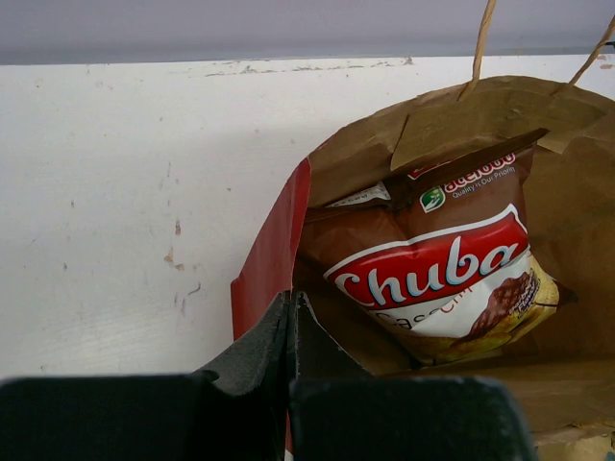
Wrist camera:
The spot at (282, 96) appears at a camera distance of 45.9cm.
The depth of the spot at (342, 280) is 23.1cm.
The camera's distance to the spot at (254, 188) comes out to 41.9cm.
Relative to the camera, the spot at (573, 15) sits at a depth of 57.4cm.
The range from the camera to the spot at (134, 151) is 39.5cm.
